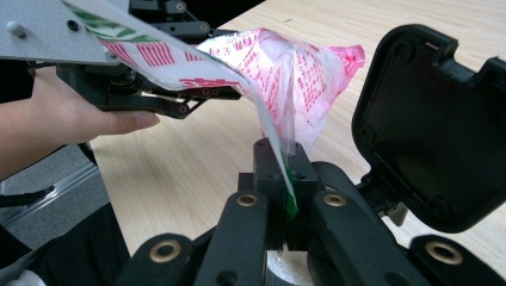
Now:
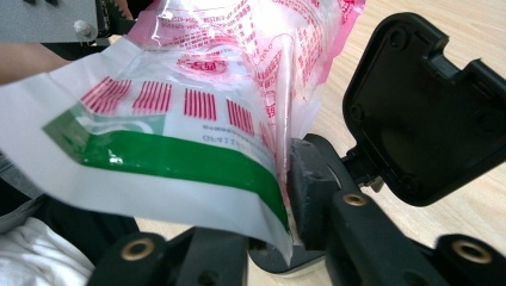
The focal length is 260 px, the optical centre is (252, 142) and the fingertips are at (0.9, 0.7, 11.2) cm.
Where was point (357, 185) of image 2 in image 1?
[377, 214]
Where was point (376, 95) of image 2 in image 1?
[387, 114]
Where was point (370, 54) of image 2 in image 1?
[376, 70]
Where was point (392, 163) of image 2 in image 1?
[413, 187]
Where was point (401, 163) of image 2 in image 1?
[425, 186]
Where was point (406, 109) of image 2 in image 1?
[421, 123]
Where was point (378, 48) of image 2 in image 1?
[384, 64]
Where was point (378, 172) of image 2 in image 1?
[399, 197]
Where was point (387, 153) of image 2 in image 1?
[406, 175]
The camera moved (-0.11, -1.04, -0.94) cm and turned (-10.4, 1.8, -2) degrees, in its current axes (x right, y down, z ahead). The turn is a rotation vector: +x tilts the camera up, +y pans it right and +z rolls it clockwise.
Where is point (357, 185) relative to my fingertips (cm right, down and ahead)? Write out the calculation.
In image 1: (377, 214)
Lens distortion: small
Corrected for the turn = (377, 214) rotated by (10.4, -1.8, 2) degrees = (361, 168)
Shift in y = 168 - 185 = -17 px
Pixels from centre = 168 - 142 = 26 px
Depth = (focal length * move down - pixels from centre * move ahead) / shift = (260 * (-1.04) - 26 * (-0.94)) / (-17) = (-270.4 - (-24.44)) / (-17) = -245.96 / (-17) = 14.5 cm
Right of the camera = (x - centre x) * depth / focal length = (357 - 252) * 14.5 / 260 = 5.9 cm
Down from the camera = (y - centre y) * depth / focal length = (185 - 142) * 14.5 / 260 = 2.4 cm
Offset = (right, down, depth) - fingertips = (5.9, 2.4, 14.5) - (0.9, 0.7, 11.2) = (5.0, 1.7, 3.3) cm
Would the fingertips close on that exact spot? no
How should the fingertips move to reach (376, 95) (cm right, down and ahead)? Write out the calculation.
In image 1: (387, 114)
Lens distortion: small
Corrected for the turn = (387, 114) rotated by (10.4, -1.8, 2) degrees = (383, 70)
Shift in y = 70 - 95 = -25 px
Pixels from centre = 70 - 142 = -72 px
Depth = (focal length * move down - pixels from centre * move ahead) / shift = (260 * (-1.04) - (-72) * (-0.94)) / (-25) = (-270.4 - 67.68) / (-25) = -338.08 / (-25) = 13.5 cm
Right of the camera = (x - centre x) * depth / focal length = (376 - 252) * 13.5 / 260 = 6.4 cm
Down from the camera = (y - centre y) * depth / focal length = (95 - 142) * 13.5 / 260 = -2.4 cm
Offset = (right, down, depth) - fingertips = (6.4, -2.4, 13.5) - (0.9, 0.7, 11.2) = (5.5, -3.1, 2.3) cm
Would the fingertips close on that exact spot? no
